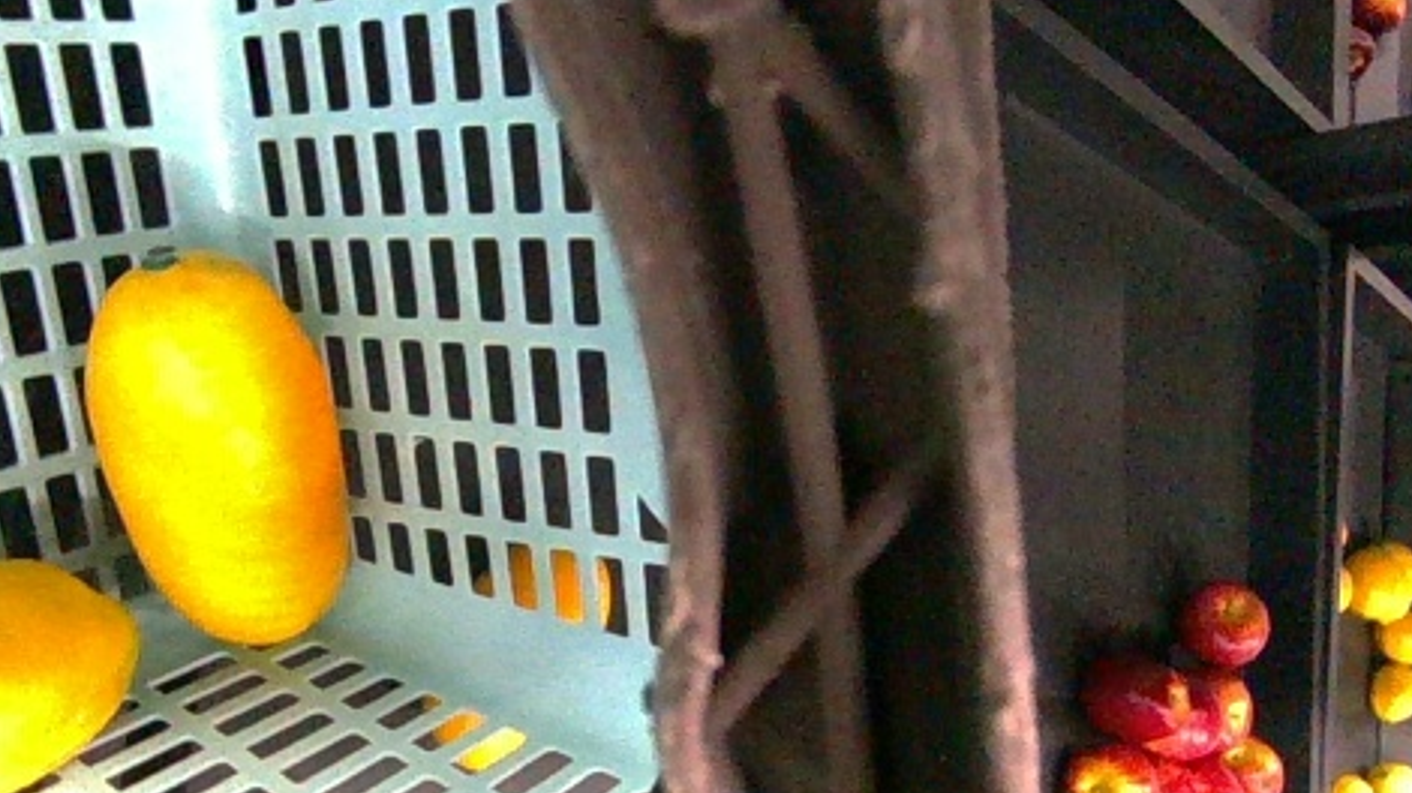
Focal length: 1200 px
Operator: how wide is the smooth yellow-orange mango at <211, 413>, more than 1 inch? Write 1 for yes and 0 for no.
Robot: 1
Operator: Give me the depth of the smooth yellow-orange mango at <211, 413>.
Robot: Its depth is about 27.5 centimeters.
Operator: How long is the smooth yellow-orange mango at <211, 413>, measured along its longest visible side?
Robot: Looks like 9.9 centimeters.
